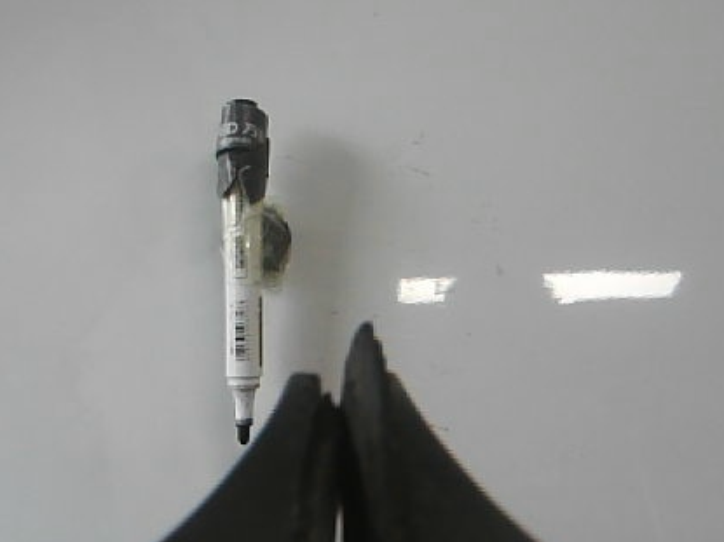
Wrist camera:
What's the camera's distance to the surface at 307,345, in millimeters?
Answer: 365 millimeters
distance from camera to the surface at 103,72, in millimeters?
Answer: 377 millimeters
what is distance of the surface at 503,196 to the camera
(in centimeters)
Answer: 37.2 centimeters
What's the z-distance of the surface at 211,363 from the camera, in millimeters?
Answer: 364 millimeters
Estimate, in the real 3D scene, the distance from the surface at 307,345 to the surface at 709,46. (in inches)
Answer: 8.7 inches
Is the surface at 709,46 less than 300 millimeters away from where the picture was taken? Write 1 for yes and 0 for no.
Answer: 0
